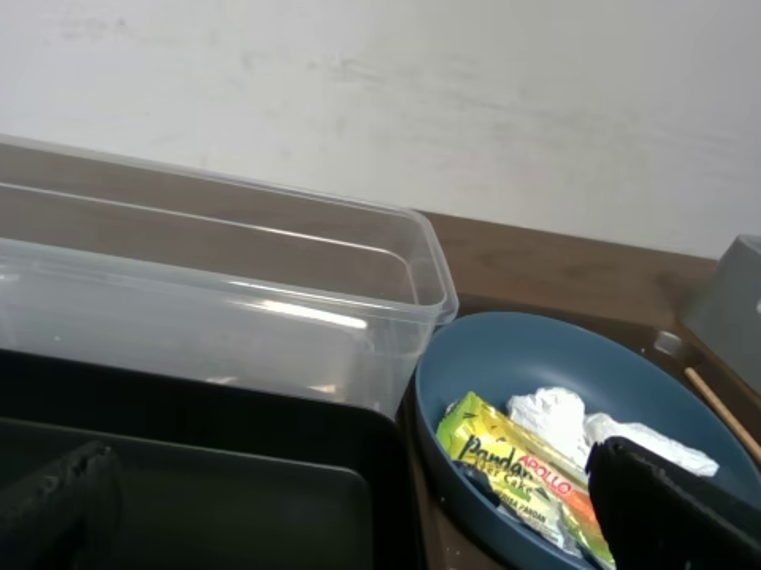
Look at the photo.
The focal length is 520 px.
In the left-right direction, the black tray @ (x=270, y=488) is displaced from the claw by 0.042 m to the left.
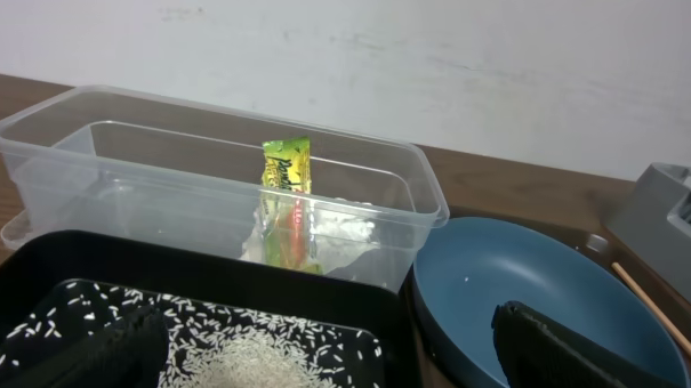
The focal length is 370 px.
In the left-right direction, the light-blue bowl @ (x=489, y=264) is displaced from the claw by 0.160 m to the right.
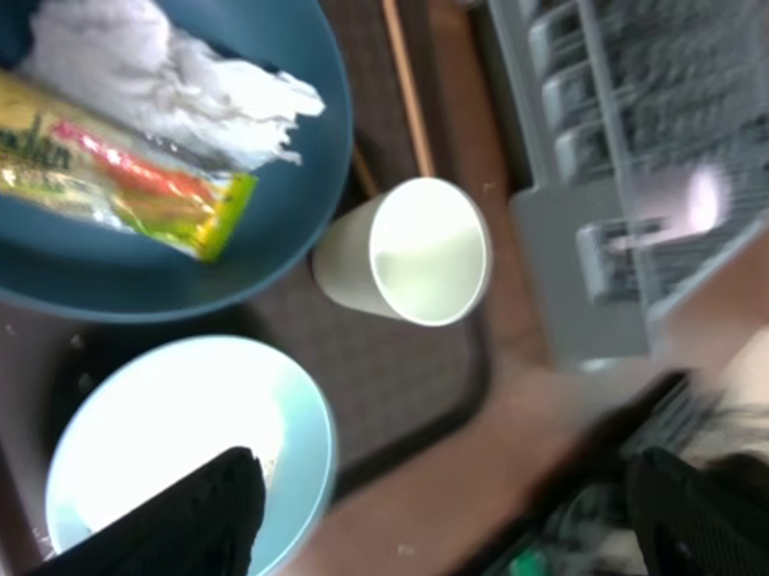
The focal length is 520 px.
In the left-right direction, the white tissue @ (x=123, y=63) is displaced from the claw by 0.142 m to the left.
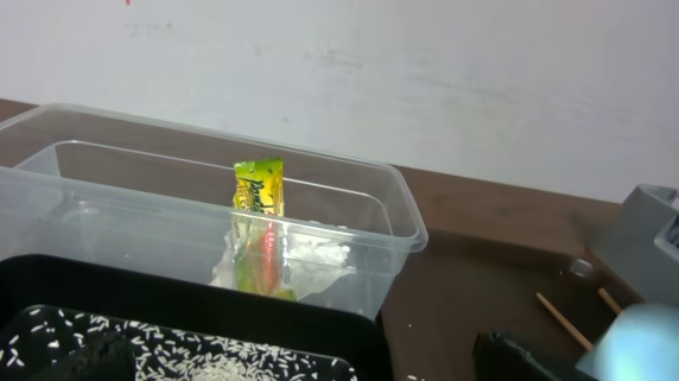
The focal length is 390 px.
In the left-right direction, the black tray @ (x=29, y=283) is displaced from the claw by 0.188 m to the left.
